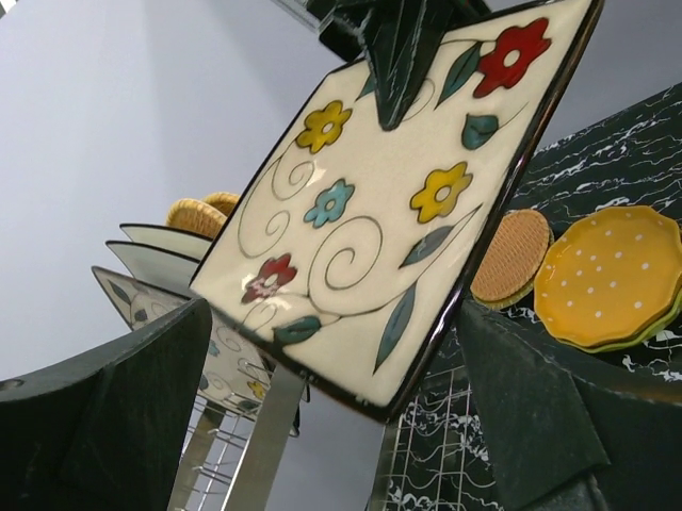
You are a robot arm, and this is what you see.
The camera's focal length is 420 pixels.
> Give the depth of the spot at pixel x=147, y=488 relative to the camera. Use cm.
The depth at the spot at pixel x=147, y=488 is 9.7 cm.
> Give the depth of the spot at pixel x=114, y=18 relative to the camera. Use cm.
The depth at the spot at pixel x=114, y=18 is 71.2 cm.
> Give the depth of the spot at pixel x=515, y=258 relative to the camera. Use cm.
The depth at the spot at pixel x=515, y=258 is 71.6 cm.
> Give the depth of the spot at pixel x=20, y=52 relative to the camera. Use cm.
The depth at the spot at pixel x=20, y=52 is 64.7 cm.
> Give the depth of the spot at pixel x=53, y=449 relative to the camera. Use cm.
The depth at the spot at pixel x=53, y=449 is 6.5 cm.
> Give the depth of the spot at pixel x=282, y=174 relative to the camera. Use cm.
The depth at the spot at pixel x=282, y=174 is 29.9 cm.
> If I'm looking through this camera, how far away is the spot at pixel x=439, y=324 in cm?
The distance from the camera to the spot at pixel x=439, y=324 is 15.4 cm.
> Please estimate how far the spot at pixel x=147, y=488 lies from the spot at pixel x=53, y=449. Use cm.
Measured in 3D, the distance from the spot at pixel x=147, y=488 to the spot at pixel x=53, y=449 is 4.0 cm.
